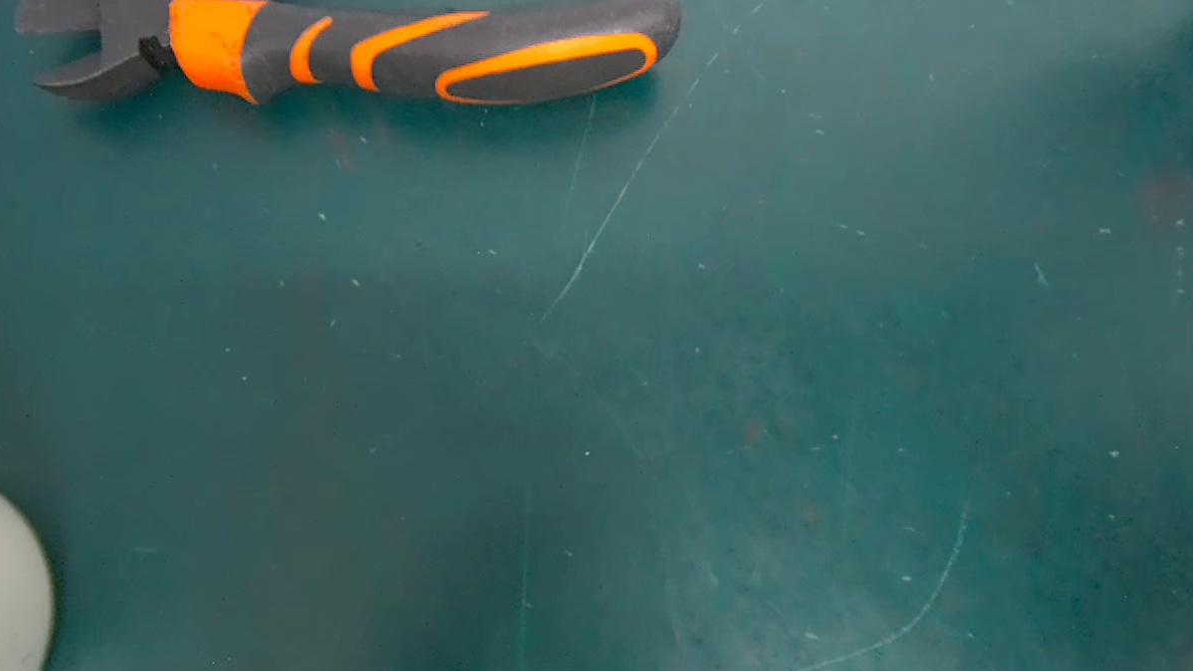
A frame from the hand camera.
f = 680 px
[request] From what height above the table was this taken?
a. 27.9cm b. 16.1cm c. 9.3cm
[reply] b.
